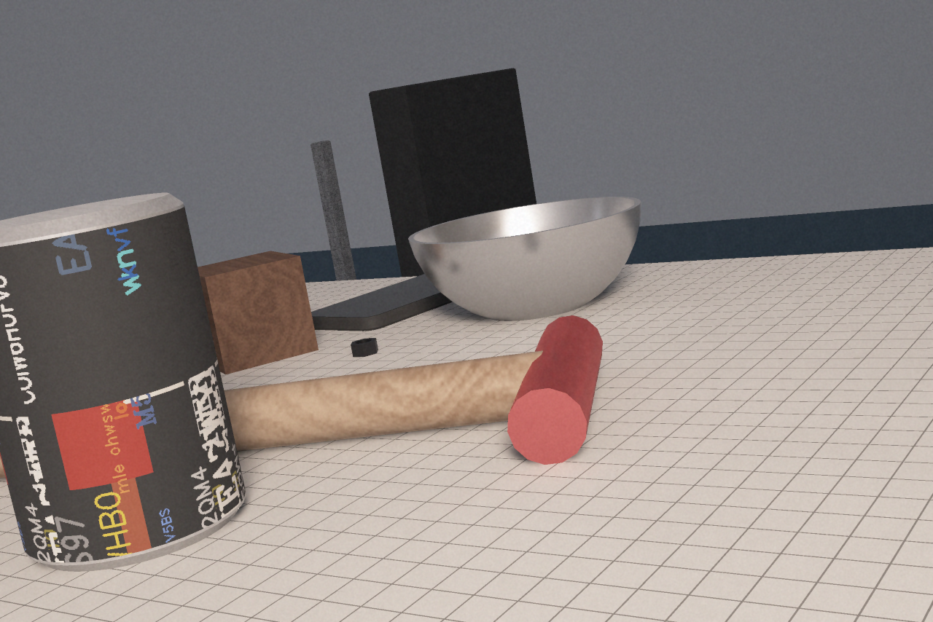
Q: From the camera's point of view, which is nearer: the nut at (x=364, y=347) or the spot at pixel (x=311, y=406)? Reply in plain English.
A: Between the spot at pixel (x=311, y=406) and the nut at (x=364, y=347), the nearer to the camera turns out to be the spot at pixel (x=311, y=406).
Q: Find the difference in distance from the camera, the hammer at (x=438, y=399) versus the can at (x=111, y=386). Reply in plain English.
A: The hammer at (x=438, y=399) is farther from the camera than the can at (x=111, y=386) by 8.7 cm.
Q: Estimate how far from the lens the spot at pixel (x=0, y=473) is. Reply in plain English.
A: The spot at pixel (x=0, y=473) is at a depth of 48.2 cm.
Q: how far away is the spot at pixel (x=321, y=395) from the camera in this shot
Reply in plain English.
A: Along the camera's viewing axis, the spot at pixel (x=321, y=395) is 45.2 cm out.
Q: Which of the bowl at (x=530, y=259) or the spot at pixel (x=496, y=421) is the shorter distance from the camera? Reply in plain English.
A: Looking at the bowl at (x=530, y=259) and the spot at pixel (x=496, y=421), the camera sits closer to the spot at pixel (x=496, y=421).
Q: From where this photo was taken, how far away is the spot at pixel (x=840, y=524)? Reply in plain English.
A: Measured from the camera, the spot at pixel (x=840, y=524) is 30.9 cm away.
